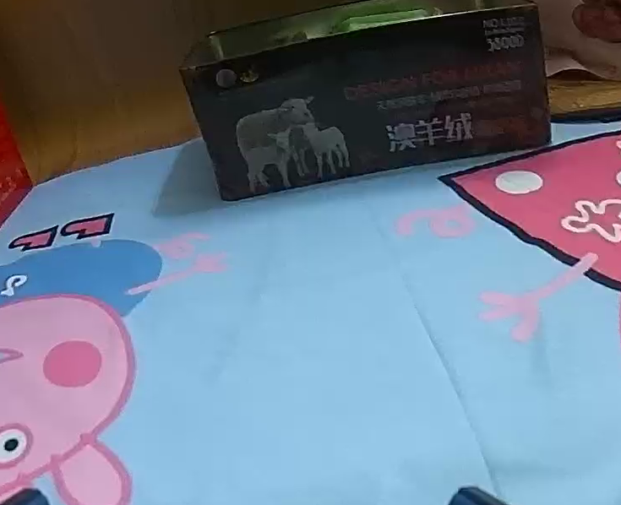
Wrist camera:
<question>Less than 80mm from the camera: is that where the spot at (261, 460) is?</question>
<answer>no</answer>
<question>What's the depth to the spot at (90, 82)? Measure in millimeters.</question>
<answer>About 479mm.</answer>
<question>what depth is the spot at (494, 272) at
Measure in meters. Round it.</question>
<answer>Around 0.26m.</answer>
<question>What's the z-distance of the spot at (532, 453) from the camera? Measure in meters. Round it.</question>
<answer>0.18m.</answer>
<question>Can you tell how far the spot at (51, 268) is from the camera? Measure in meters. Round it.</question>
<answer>It's 0.34m away.</answer>
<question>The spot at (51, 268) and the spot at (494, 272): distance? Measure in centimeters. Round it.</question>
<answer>It comes to 24cm.</answer>
